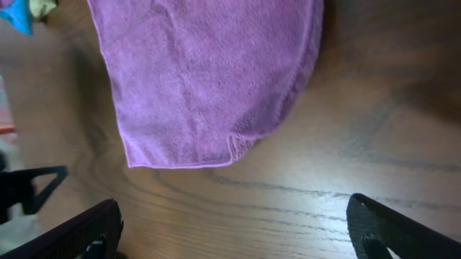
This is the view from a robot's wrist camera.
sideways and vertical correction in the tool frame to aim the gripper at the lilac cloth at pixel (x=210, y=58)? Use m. 0.017 m to the left; 0.042 m up
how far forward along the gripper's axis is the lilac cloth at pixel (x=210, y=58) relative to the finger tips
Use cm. 14.2 cm
